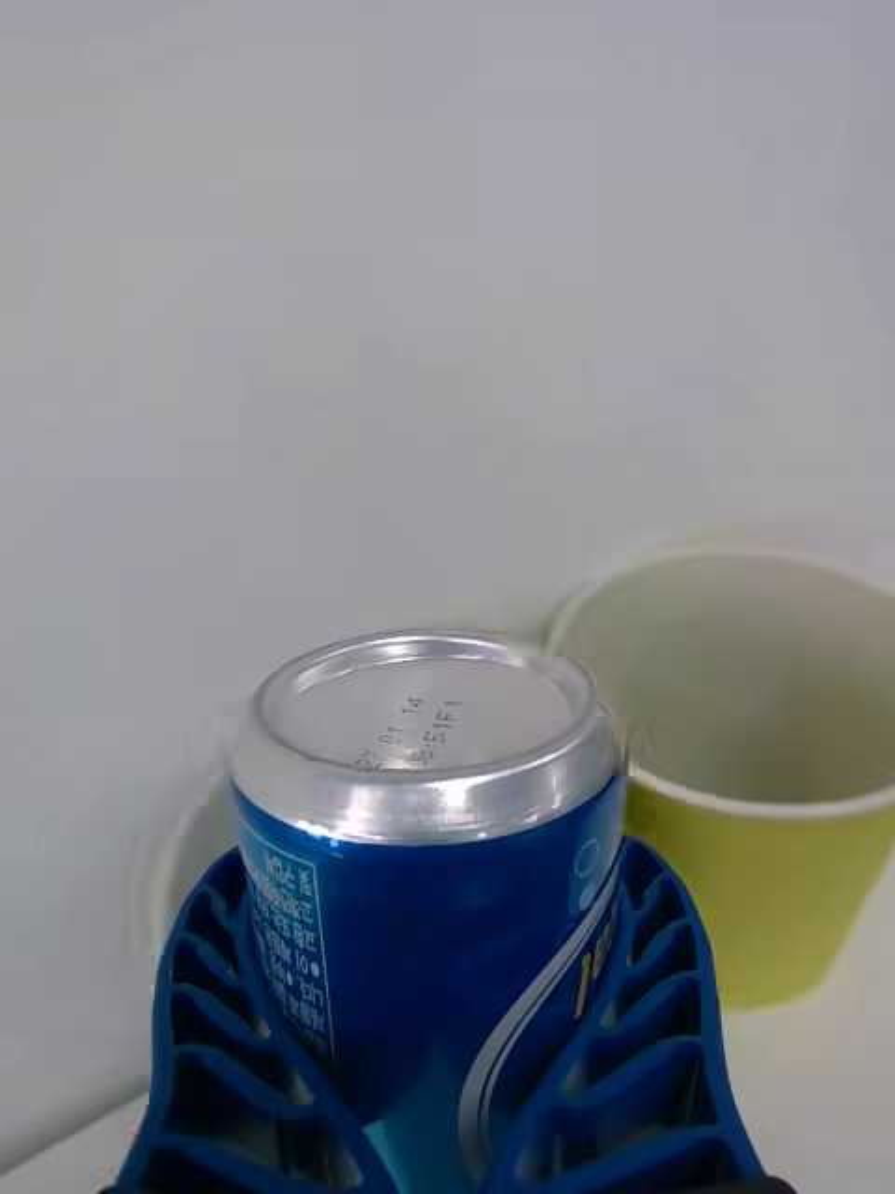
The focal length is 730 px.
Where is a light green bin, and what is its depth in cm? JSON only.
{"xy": [765, 877], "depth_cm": 35.7}
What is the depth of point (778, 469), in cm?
46.4
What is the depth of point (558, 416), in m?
0.38
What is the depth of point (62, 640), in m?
0.32
